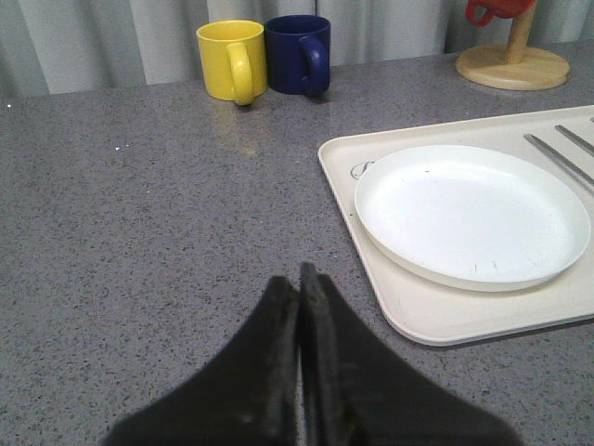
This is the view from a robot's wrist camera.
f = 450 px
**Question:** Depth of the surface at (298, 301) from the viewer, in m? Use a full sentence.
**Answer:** In camera coordinates, the surface at (298, 301) has a depth of 0.114 metres.

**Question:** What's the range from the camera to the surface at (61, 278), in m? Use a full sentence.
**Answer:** The range from the camera to the surface at (61, 278) is 0.365 metres.

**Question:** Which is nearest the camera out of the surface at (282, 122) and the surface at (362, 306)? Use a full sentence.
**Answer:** Checking the surface at (282, 122) against the surface at (362, 306), the one with less depth is the surface at (362, 306).

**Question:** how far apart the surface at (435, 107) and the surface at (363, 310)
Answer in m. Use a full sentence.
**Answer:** From the surface at (435, 107) to the surface at (363, 310) it is 0.349 metres.

